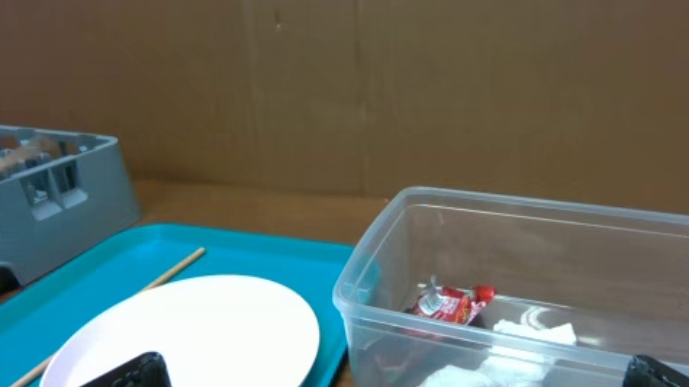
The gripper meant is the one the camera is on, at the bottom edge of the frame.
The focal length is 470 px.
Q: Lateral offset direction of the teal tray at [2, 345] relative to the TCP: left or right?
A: left
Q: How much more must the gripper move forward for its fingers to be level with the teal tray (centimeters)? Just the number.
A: 21.7
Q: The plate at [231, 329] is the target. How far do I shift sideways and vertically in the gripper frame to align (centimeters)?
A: 13.2 left, 17.6 down
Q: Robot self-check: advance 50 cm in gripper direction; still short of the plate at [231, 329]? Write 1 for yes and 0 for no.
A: 0
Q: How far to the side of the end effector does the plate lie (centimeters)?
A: 13.2 left
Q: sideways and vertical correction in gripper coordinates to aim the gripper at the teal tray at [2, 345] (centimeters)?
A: 31.3 left, 18.4 down
